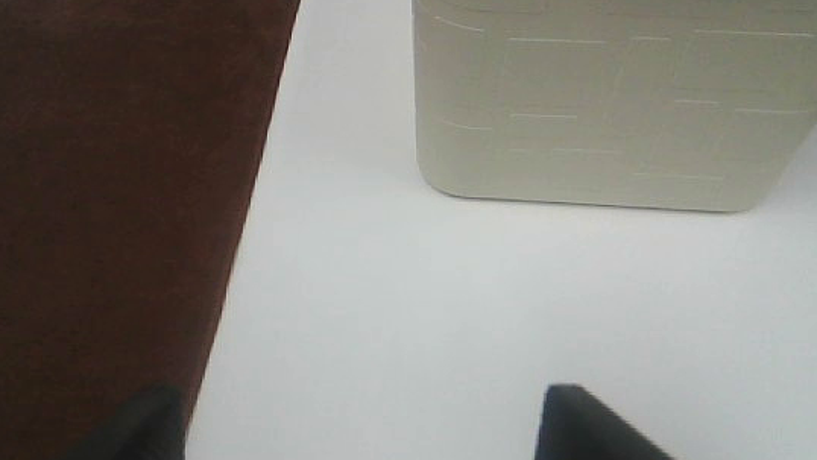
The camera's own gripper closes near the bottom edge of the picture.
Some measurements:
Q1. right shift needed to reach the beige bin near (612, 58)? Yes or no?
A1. yes

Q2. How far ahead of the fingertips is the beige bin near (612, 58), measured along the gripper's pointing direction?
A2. 0.272 m

